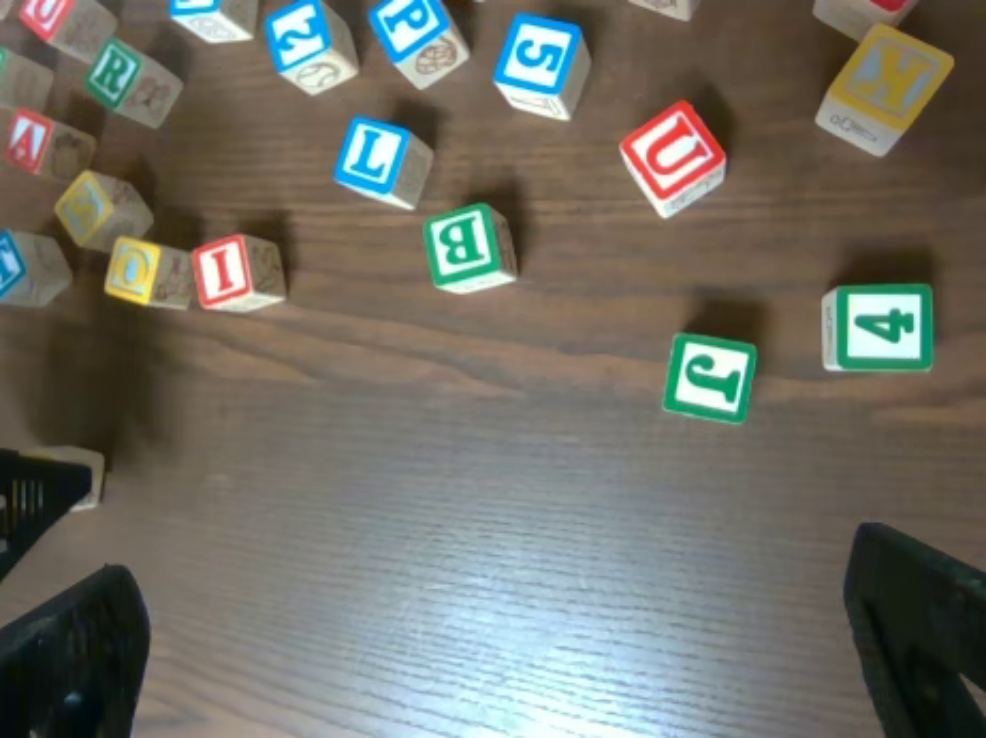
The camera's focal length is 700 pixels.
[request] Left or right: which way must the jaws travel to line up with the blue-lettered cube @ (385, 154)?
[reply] left
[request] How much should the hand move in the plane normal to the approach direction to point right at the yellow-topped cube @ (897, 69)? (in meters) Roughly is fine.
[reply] right 0.15 meters; up 0.06 meters
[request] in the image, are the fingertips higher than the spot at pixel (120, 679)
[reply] yes
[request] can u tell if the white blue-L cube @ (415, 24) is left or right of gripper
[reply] left
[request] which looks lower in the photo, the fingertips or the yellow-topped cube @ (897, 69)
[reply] the fingertips
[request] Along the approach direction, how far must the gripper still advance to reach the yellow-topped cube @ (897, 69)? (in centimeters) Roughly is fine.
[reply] about 19 centimeters
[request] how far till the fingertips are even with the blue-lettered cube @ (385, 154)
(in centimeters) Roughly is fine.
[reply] about 24 centimeters
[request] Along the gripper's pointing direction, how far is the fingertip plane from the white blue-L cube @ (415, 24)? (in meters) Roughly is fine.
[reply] about 0.26 meters
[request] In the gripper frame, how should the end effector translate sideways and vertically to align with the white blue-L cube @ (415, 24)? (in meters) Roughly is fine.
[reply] left 0.03 meters; up 0.08 meters
